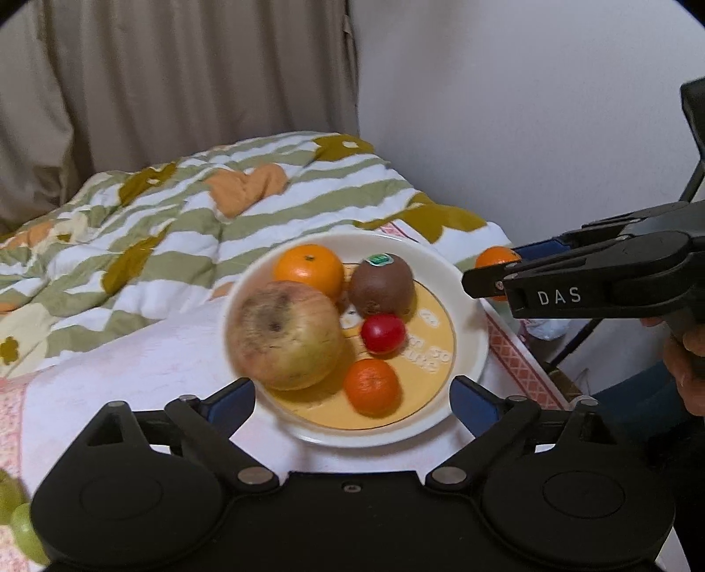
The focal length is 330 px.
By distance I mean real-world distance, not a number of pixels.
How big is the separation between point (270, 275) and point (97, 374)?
19.1 centimetres

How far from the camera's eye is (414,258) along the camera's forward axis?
290mm

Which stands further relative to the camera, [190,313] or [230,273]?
[230,273]

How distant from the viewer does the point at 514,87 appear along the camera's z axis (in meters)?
0.527

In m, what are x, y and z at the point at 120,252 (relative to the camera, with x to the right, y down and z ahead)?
(-0.553, -0.131, 0.637)

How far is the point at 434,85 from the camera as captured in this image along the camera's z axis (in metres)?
0.737

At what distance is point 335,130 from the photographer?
1266mm

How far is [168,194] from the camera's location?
0.798 m

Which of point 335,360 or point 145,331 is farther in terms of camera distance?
point 145,331

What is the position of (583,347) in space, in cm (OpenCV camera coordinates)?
(53.5, 9.4, 62.3)

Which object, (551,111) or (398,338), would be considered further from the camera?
(551,111)

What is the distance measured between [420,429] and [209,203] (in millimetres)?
684

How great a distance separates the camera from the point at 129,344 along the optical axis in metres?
0.257

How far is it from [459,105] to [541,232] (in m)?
0.383

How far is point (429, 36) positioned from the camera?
647 millimetres

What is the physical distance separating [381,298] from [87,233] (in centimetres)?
93.4

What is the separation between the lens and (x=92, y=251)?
0.615 metres

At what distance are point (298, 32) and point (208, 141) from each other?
56.2cm

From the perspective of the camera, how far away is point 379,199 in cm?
72.8

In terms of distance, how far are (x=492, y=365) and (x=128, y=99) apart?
1.379 metres

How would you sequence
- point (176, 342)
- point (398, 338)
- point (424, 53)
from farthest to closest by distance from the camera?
point (424, 53) > point (176, 342) > point (398, 338)

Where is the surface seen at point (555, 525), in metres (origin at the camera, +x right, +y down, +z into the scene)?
(0.036, 0.039, 0.040)

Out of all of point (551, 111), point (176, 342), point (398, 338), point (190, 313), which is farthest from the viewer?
point (551, 111)
